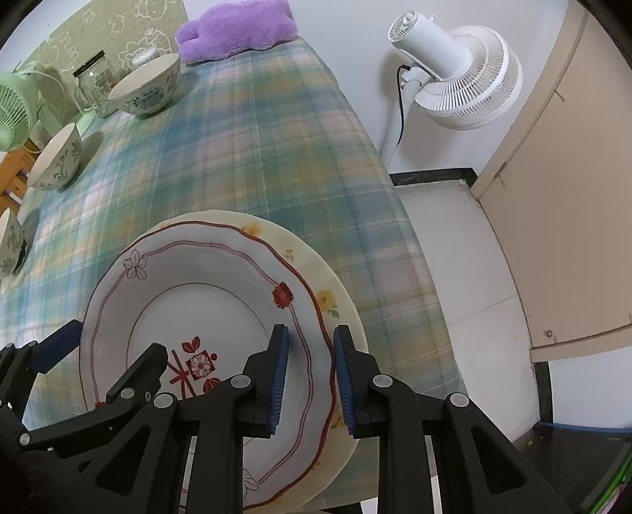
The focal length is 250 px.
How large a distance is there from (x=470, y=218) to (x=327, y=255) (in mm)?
1105

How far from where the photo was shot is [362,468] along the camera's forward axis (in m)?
0.13

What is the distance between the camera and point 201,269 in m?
0.14

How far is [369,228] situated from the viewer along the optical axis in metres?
0.19

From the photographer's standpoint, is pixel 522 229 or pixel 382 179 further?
pixel 522 229

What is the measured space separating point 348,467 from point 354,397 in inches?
4.35

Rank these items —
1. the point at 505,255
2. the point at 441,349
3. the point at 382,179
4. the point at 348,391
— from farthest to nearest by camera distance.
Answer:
the point at 505,255
the point at 382,179
the point at 441,349
the point at 348,391

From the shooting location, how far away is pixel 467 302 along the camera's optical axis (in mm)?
877

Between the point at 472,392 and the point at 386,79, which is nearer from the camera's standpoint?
the point at 386,79

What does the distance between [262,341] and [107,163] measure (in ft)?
1.12

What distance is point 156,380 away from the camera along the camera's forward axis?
0.10 m

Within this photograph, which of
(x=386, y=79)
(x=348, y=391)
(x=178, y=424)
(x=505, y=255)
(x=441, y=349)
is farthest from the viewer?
(x=505, y=255)

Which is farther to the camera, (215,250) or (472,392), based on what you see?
(472,392)

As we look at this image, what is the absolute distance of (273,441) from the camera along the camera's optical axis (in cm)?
10.6

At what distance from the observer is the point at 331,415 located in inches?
4.00

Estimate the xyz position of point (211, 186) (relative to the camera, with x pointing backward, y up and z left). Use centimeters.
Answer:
(-21.7, 6.7, 9.7)

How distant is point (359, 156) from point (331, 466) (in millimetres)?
240

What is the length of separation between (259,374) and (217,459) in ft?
0.13

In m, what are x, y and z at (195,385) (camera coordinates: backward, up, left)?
(-0.129, -0.078, 0.074)

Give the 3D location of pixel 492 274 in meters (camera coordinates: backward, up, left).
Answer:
(-0.914, -0.067, -0.774)

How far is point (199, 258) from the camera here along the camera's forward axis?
14.2 centimetres

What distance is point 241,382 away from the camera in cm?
7.5

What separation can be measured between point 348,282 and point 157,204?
0.649 feet
